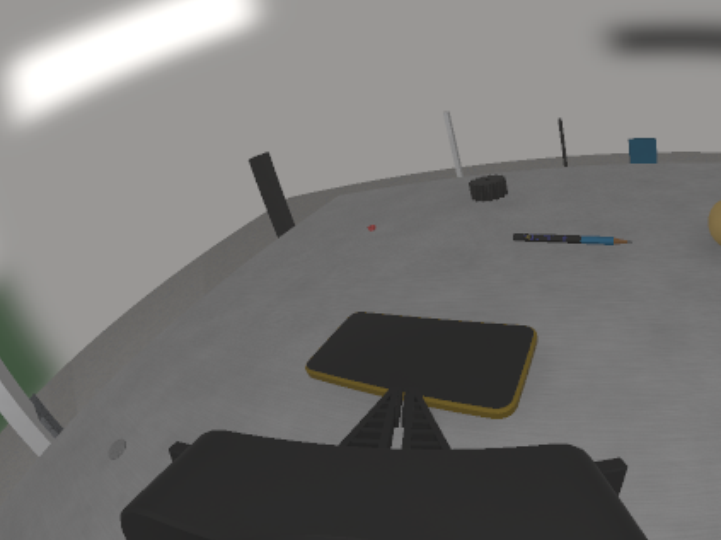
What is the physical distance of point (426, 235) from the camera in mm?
406

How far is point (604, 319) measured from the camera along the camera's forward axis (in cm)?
19.4

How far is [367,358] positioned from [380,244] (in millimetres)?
212

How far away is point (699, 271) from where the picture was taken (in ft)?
0.614

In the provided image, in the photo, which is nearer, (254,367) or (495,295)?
(495,295)

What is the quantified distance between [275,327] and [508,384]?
0.729ft

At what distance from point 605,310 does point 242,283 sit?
1.356 ft

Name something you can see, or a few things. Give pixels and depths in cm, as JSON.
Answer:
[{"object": "coin", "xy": [116, 448], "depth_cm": 23.3}, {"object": "gear", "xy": [488, 188], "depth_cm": 43.8}, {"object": "phone", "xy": [430, 360], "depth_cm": 21.2}, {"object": "pencil", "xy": [568, 239], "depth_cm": 28.7}]

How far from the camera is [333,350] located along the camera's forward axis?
10.05 inches

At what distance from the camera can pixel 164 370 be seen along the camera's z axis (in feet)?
1.072

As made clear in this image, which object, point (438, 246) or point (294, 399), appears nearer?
point (294, 399)

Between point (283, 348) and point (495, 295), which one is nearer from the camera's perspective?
point (495, 295)

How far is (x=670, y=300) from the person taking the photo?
0.179 meters

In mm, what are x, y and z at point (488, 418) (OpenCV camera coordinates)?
(64, 77, 166)

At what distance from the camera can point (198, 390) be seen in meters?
0.277

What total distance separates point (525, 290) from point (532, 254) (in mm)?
58

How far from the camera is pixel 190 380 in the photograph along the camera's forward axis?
29.5 centimetres

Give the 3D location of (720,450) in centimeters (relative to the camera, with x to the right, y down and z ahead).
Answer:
(15.6, 8.3, 8.7)
